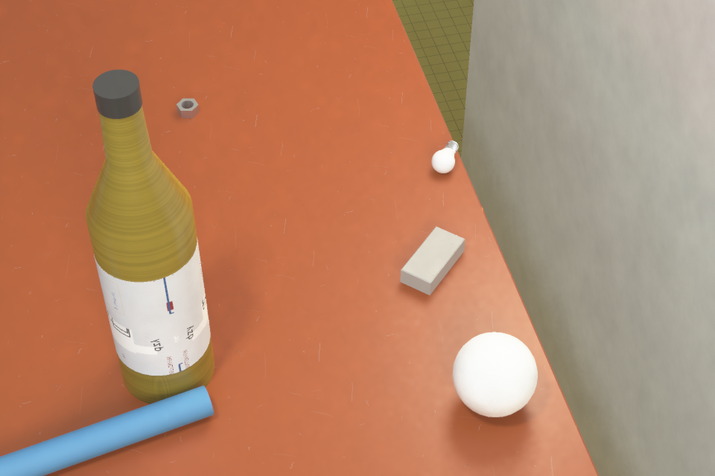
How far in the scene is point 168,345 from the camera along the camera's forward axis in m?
0.929

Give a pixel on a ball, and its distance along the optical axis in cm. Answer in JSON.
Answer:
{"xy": [494, 374], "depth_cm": 92.9}

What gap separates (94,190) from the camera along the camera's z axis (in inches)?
33.56

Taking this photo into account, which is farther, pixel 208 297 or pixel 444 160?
pixel 444 160

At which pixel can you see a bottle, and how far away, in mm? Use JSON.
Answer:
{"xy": [147, 253], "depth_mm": 854}

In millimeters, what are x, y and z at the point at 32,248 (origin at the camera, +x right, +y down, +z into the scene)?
(-294, 9, 1102)

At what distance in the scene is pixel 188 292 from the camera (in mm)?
906

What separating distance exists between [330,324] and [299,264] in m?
0.075

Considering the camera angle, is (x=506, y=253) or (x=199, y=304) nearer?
(x=199, y=304)

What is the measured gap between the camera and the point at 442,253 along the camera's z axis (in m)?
1.073

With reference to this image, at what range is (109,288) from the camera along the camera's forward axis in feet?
2.933

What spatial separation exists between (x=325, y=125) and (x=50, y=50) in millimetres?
319

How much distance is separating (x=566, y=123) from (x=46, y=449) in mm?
788

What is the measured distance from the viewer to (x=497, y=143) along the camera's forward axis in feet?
5.791

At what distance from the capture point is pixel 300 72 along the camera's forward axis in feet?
4.185

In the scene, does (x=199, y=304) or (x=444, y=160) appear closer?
(x=199, y=304)

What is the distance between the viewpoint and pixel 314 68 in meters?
1.280

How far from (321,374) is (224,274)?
0.465 ft

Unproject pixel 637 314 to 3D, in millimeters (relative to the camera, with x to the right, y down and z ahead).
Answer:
(309, 85, 1348)
